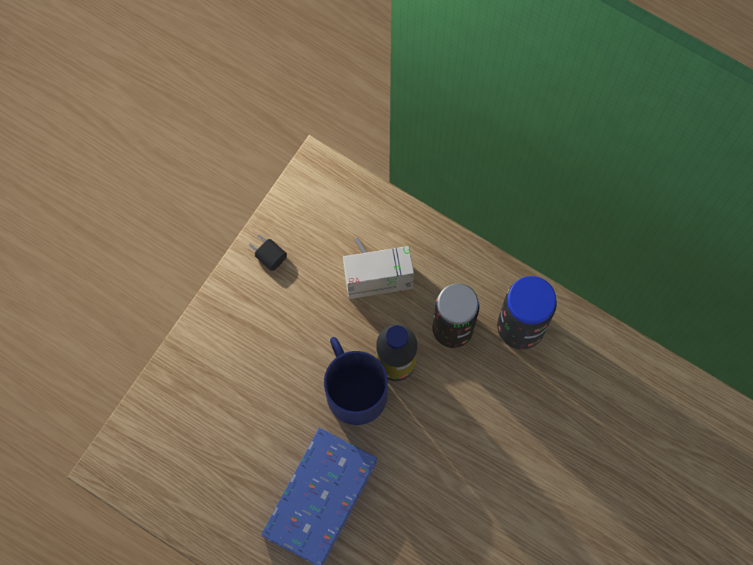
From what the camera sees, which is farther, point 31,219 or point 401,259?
point 31,219

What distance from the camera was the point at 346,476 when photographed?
71.26 inches

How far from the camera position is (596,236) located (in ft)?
7.849

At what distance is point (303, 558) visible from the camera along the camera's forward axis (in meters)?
1.814

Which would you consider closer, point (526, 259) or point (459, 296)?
point (459, 296)

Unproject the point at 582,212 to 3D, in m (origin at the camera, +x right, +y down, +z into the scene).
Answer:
(0.370, -0.127, 2.331)

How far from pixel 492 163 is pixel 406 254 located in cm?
57.5

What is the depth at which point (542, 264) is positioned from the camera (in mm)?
2694

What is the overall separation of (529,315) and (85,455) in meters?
0.666

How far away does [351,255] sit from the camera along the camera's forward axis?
6.096ft

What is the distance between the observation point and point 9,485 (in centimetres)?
274.6

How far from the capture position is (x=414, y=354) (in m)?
1.786

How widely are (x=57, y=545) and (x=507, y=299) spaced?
1.364m

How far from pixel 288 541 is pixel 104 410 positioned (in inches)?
43.77

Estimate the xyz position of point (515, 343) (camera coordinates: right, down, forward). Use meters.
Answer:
(0.201, 0.089, 1.871)

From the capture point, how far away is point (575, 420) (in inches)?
73.63

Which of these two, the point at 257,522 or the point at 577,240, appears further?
the point at 577,240

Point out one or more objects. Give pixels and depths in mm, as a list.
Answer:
- jar (455,315): 1766 mm
- box (379,272): 1851 mm
